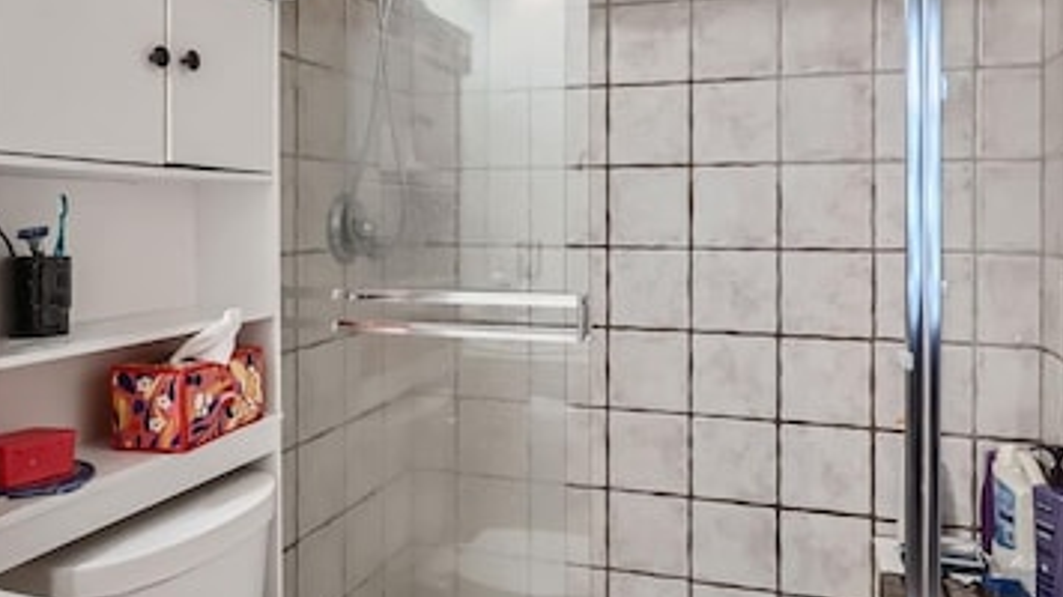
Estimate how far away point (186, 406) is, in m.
1.33
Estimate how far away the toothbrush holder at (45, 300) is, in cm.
115.9
